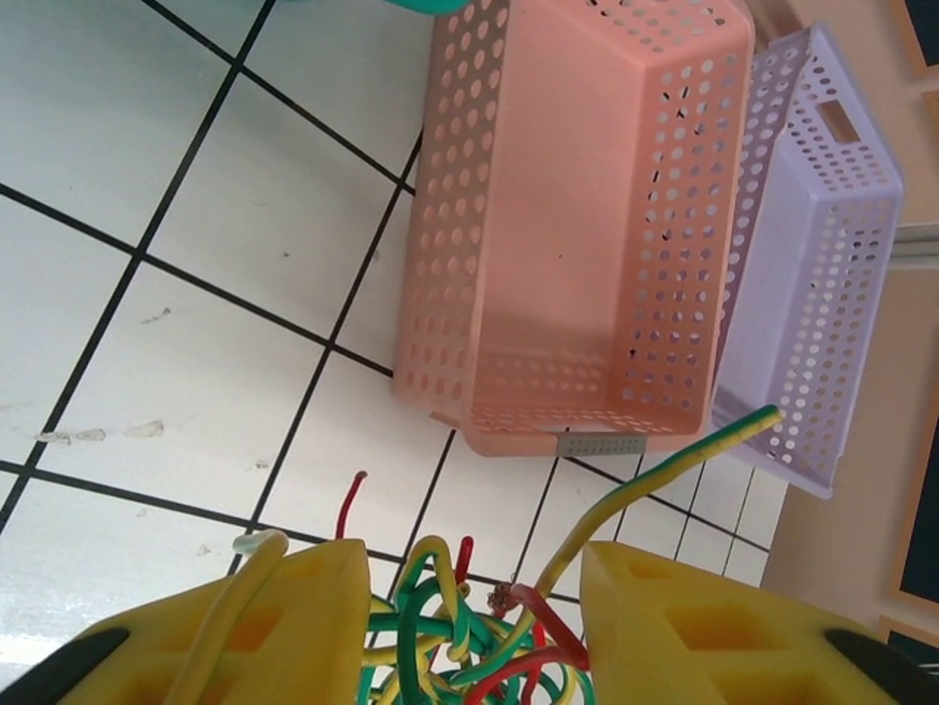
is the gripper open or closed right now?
it's open
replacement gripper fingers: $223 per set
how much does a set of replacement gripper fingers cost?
$223
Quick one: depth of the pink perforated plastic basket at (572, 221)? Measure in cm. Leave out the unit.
41
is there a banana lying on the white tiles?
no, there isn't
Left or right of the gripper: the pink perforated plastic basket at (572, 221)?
right
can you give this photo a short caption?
robot gripper over tangled cables near plastic baskets
